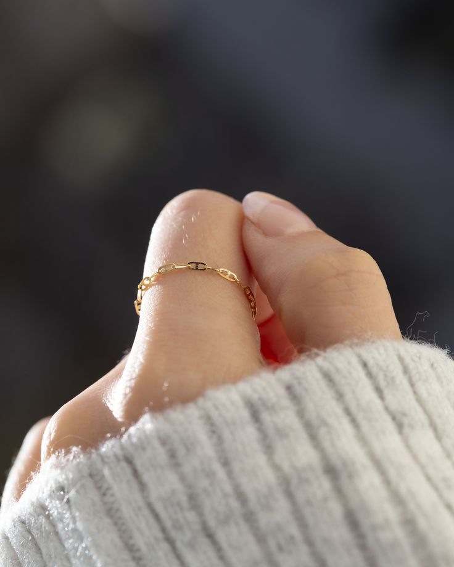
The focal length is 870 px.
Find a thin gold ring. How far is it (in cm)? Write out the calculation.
Location: (195, 268)
Opposite edges: (142, 279), (250, 288)
Apparent size = sqrt((250 - 142)^2 + (288 - 279)^2) = 108 px
True size ≈ 1.7 cm
Distance from the camera = focal length * true size / apparent size = 870 * 1.7 / 108 = 13.7 cm
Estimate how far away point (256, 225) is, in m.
0.149
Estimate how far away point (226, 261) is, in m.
0.142
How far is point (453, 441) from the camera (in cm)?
12.1
